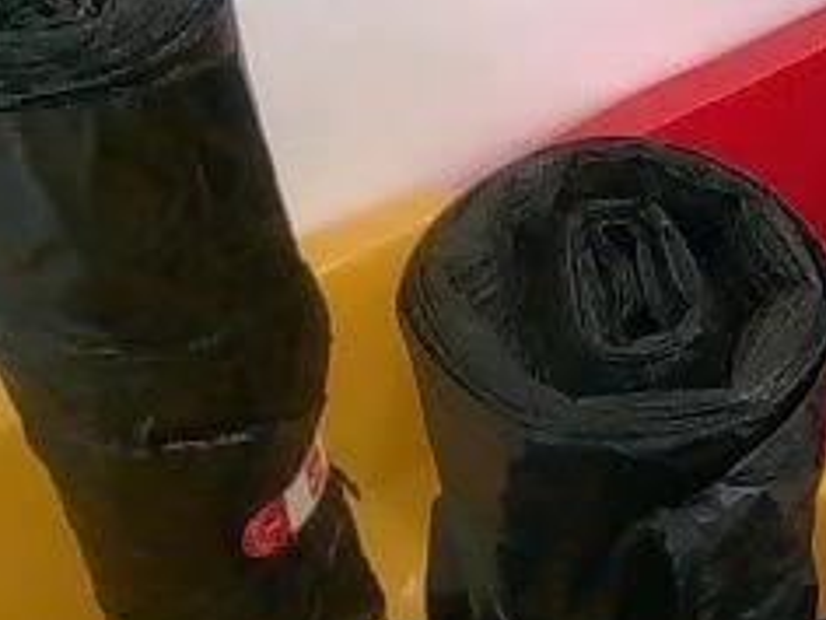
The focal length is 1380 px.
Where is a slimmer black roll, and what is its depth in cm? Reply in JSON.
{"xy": [57, 71], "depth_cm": 16.5}
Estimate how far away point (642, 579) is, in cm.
14.1
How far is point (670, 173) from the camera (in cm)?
15.0
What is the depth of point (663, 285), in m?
0.145
